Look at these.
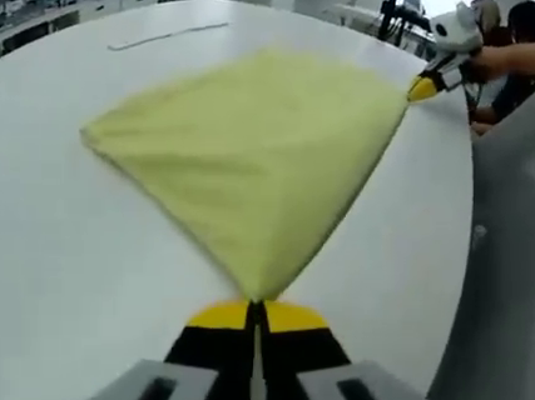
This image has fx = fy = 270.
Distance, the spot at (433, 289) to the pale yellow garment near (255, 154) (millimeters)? 162 mm
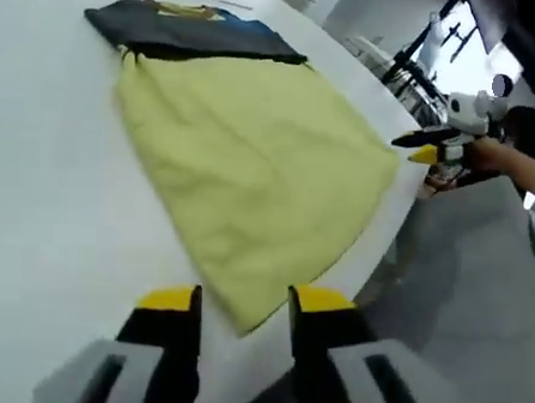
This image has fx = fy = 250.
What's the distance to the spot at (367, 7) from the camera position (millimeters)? 3661 mm
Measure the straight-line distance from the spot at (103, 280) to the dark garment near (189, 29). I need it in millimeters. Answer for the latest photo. 315 mm
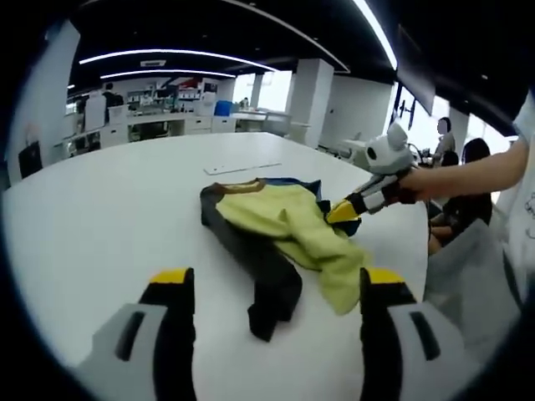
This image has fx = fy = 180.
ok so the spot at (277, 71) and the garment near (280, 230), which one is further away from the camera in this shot The spot at (277, 71)
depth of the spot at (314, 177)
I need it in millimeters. 602 mm
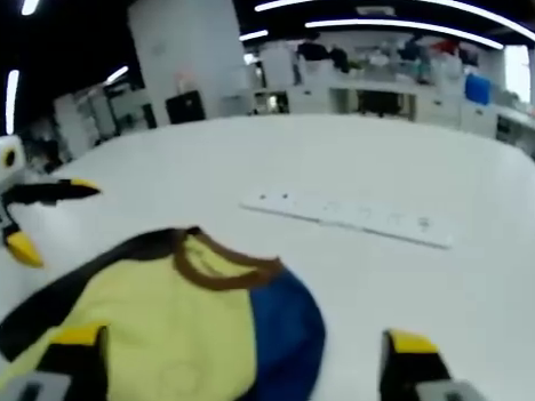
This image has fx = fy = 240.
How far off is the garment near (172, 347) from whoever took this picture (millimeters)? 164 mm
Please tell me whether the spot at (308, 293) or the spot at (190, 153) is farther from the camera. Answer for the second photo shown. The spot at (190, 153)
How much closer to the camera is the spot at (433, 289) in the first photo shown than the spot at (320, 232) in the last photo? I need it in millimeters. 140 mm
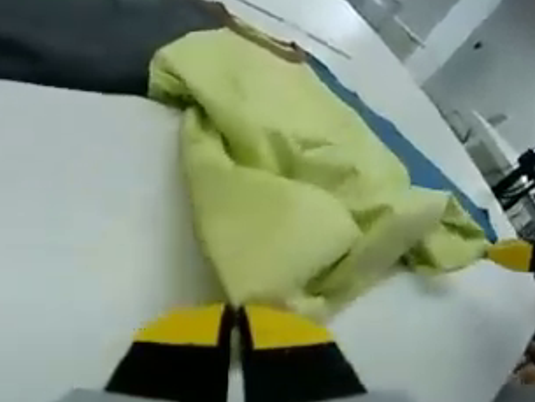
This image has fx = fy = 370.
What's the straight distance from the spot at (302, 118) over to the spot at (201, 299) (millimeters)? 211 mm
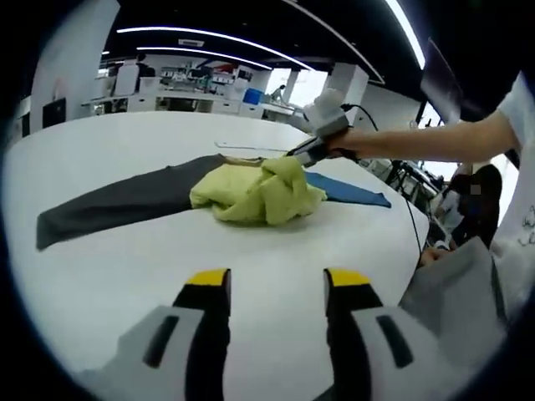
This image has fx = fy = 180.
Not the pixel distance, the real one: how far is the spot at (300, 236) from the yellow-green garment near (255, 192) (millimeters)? 102 mm
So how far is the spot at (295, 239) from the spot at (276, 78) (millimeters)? 7595 mm
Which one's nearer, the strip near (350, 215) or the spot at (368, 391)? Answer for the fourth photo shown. The spot at (368, 391)
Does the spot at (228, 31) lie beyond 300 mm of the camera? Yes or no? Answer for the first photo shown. Yes
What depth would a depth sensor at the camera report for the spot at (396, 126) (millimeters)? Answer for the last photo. 3905 mm
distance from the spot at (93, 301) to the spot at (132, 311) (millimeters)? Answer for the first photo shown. 24 mm
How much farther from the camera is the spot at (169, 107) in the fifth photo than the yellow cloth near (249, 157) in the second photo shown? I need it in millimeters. 41 mm
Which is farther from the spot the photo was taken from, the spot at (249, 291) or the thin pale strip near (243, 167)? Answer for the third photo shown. The thin pale strip near (243, 167)
